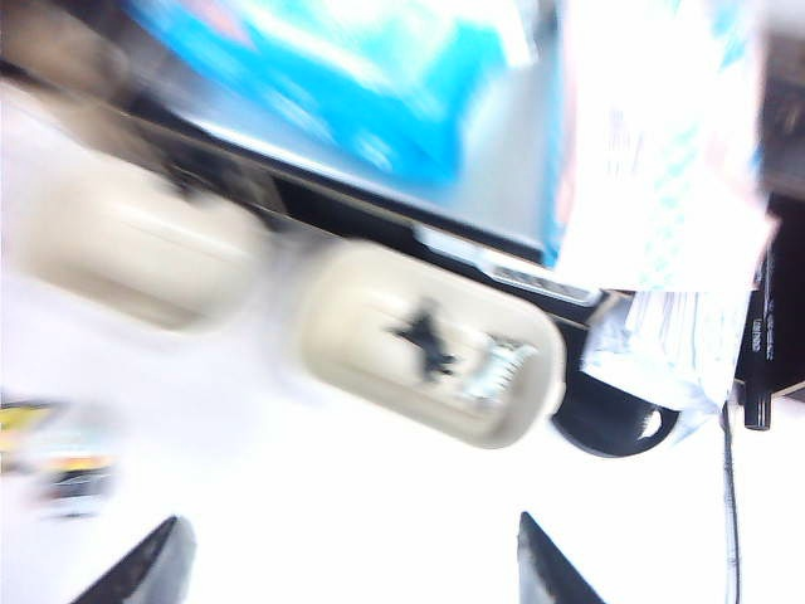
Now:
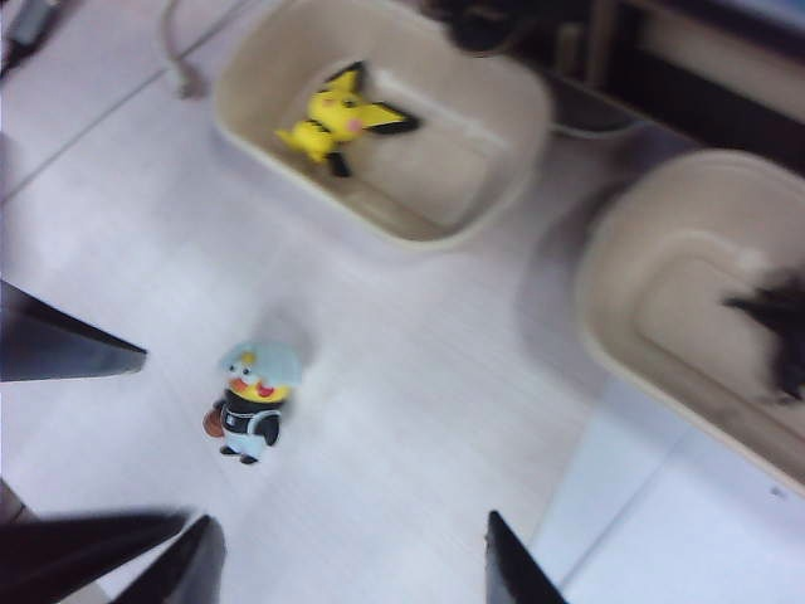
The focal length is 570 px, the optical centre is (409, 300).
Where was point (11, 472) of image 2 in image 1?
out of view
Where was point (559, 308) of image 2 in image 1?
[287, 355]
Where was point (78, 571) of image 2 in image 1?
moved
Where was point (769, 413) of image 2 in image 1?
[420, 392]
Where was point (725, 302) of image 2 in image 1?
[384, 330]
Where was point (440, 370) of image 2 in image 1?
[211, 416]
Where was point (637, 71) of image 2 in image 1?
[301, 199]
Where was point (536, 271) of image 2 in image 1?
[269, 333]
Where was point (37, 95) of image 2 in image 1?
out of view
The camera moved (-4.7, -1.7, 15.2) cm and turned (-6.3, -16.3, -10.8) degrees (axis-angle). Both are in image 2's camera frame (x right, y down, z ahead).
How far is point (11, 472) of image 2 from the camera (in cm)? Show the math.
Same point in image 1: out of view, so can't triangulate
Depth by eye: about 33.7 cm
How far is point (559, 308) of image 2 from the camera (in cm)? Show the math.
Same point in image 1: (287, 355)
Lens distortion: small
With the camera's turn undone = (287, 355) rotated by (6.3, 16.3, 10.8) degrees = (448, 283)
Parallax in x = 448 - 559 = -111 px
Pixels from centre = 448 - 409 = 39 px
Depth = (focal length * move right - pixels from centre * move ahead) / parallax = (570 * (-4.7) - 39 * 15.2) / (-111) = (-2679 - 592.8) / (-111) = -3271.8 / (-111) = 29.5 cm
